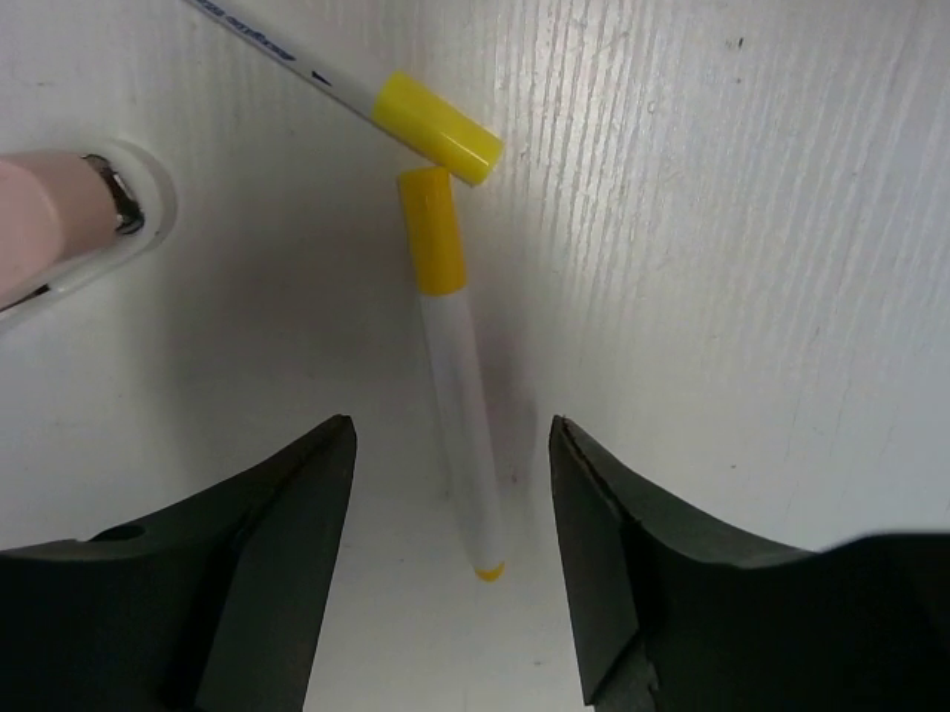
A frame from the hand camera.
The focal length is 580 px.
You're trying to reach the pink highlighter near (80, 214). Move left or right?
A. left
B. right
A. left

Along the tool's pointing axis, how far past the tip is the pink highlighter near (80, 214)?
0.012 m

